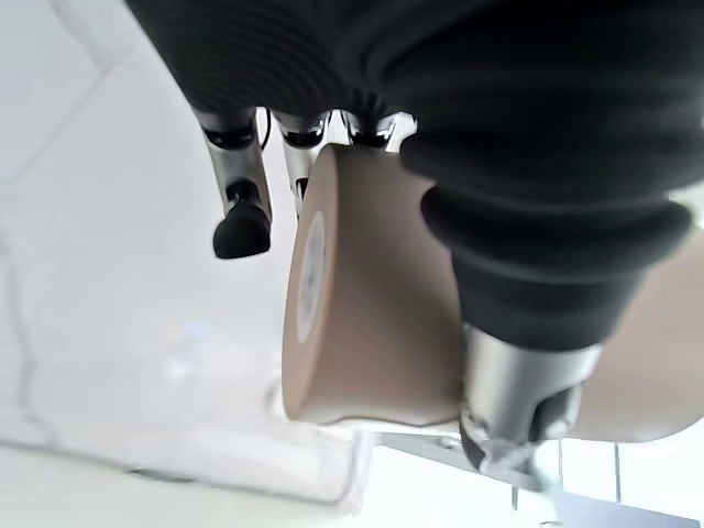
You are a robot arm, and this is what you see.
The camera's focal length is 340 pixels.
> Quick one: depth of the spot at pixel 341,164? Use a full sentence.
Measured from the camera, the spot at pixel 341,164 is 8.9 cm away.
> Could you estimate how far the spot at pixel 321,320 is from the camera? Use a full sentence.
As far as I can tell, the spot at pixel 321,320 is 8.2 cm from the camera.
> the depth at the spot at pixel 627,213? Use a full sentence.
From where the picture was taken, the spot at pixel 627,213 is about 4.9 cm away.
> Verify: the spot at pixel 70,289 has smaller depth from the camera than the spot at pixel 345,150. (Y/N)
N
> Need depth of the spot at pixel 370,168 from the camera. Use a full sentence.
The distance between the lens and the spot at pixel 370,168 is 9.0 cm.
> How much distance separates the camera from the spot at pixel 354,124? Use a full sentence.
The distance between the lens and the spot at pixel 354,124 is 11.1 cm.
